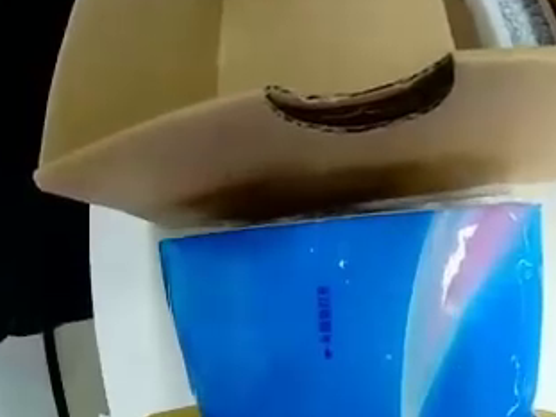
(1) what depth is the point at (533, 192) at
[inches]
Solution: About 4.6 in.
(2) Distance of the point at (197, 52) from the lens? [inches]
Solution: About 6.2 in.
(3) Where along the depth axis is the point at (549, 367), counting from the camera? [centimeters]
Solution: About 10.4 cm.
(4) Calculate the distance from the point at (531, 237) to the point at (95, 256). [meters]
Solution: About 0.199 m.
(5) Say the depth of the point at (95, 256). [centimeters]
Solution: About 19.1 cm.
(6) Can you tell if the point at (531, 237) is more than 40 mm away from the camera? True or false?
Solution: True.
